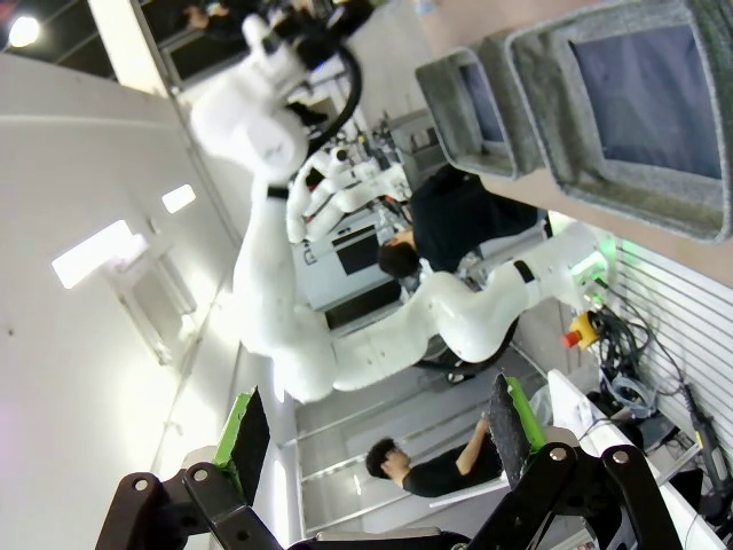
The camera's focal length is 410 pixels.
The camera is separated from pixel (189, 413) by 2.621 meters.
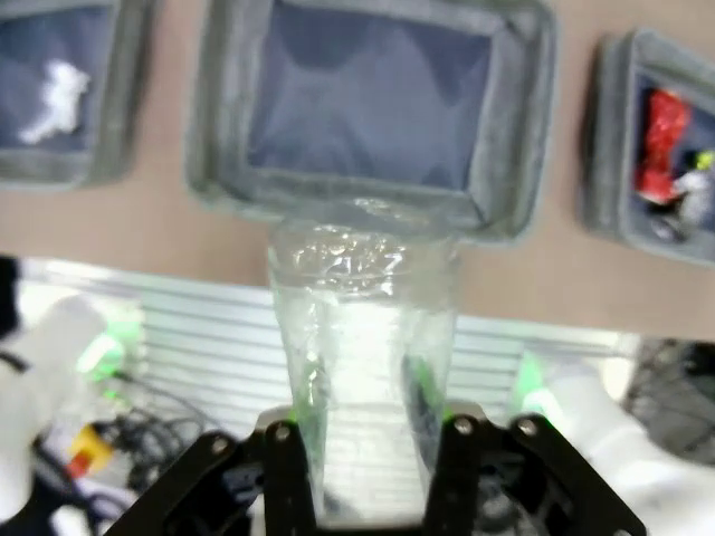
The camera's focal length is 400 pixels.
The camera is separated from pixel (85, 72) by 0.312 meters.
